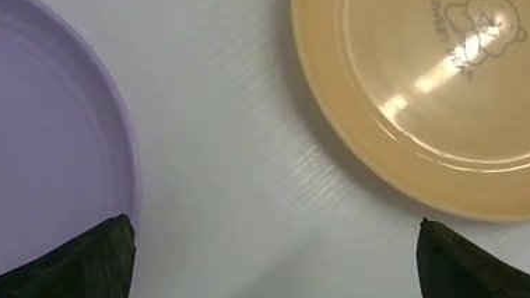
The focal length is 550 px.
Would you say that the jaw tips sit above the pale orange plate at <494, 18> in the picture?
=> no
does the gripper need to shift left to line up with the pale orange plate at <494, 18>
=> no
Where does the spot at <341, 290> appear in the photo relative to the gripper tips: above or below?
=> below
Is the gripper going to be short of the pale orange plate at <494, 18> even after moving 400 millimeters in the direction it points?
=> no
